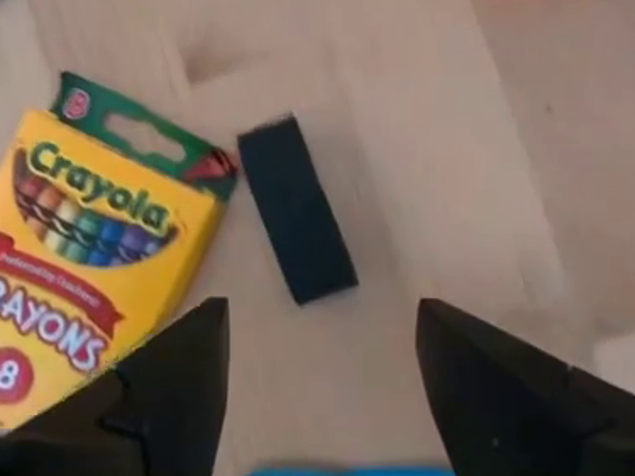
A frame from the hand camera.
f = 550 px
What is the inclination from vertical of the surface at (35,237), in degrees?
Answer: 88
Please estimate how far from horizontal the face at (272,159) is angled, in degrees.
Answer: 4
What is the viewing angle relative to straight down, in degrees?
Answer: 4
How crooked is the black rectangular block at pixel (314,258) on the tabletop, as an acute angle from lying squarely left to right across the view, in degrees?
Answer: 69
